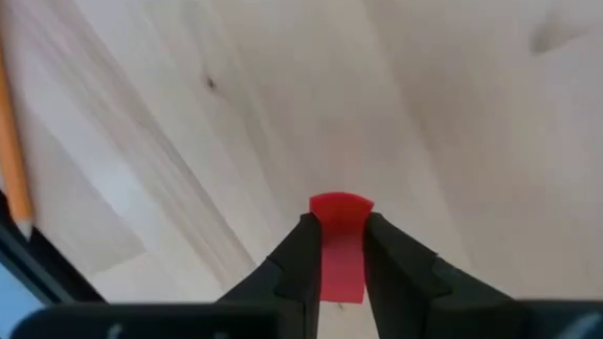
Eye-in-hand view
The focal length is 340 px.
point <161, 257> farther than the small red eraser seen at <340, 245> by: 3 in.
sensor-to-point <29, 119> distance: 6 in.
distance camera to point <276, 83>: 5 in.
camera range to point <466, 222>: 6 in.
